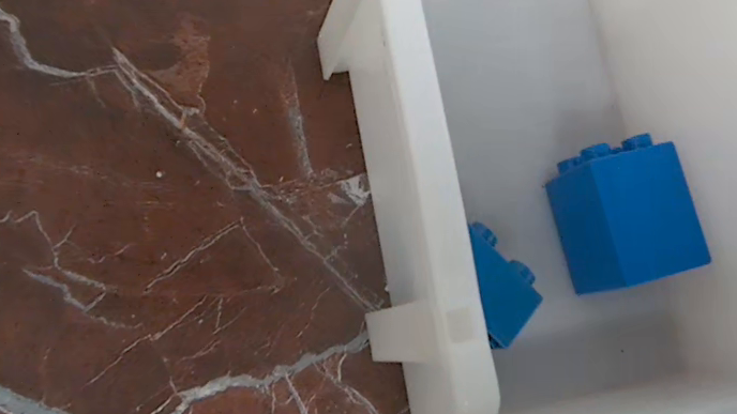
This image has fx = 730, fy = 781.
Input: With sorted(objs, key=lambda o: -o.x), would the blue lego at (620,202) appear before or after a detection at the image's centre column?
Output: Before.
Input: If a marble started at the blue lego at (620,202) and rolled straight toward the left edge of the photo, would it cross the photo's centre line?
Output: Yes.
